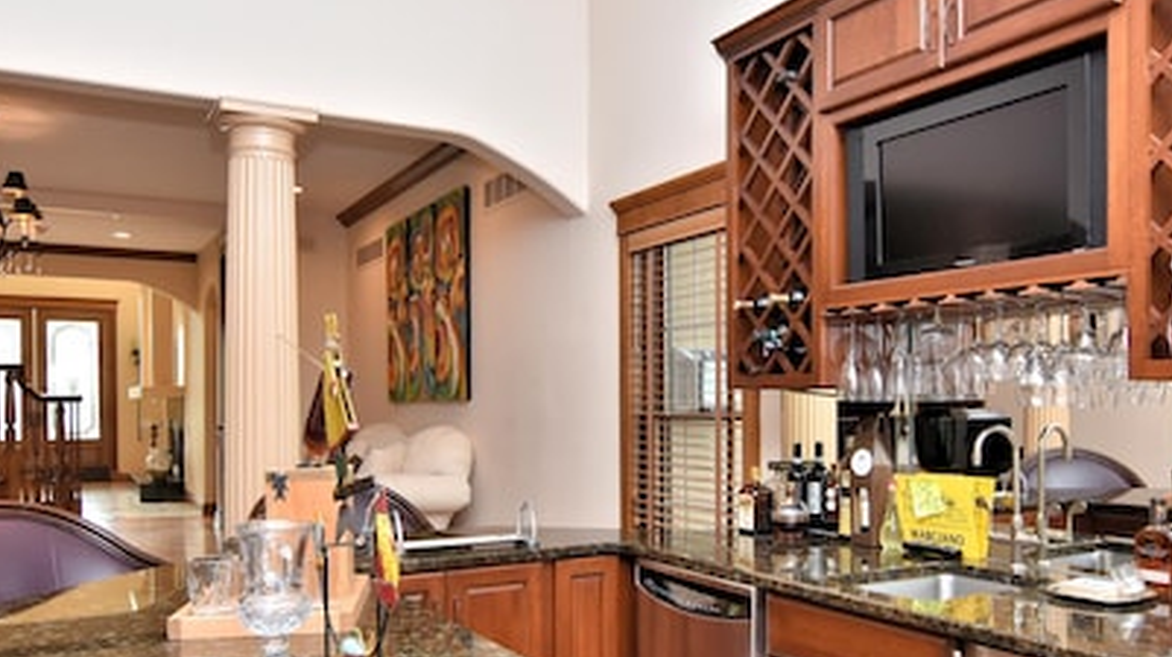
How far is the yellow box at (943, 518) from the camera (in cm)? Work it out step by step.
Opposite edges: (892, 506), (994, 506)
Real span ≈ 29.0 cm
Span in pixels = 994 − 892 = 102 px
Focal length ≈ 980 px
Distance from the camera = focal length × real span ÷ span in pixels = 980 × 29.0 ÷ 102 = 278.6 cm
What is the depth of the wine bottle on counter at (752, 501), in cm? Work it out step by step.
Opposite edges: (753, 474), (753, 535)
Real span ≈ 21.4 cm
Span in pixels = 535 − 474 = 61 px
Distance from the camera = focal length × real span ÷ span in pixels = 980 × 21.4 ÷ 61 = 343.8 cm
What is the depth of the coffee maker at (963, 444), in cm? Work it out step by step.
Opposite edges: (912, 443), (1013, 443)
Real span ≈ 31.6 cm
Span in pixels = 1013 − 912 = 101 px
Distance from the camera = focal length × real span ÷ span in pixels = 980 × 31.6 ÷ 101 = 306.6 cm
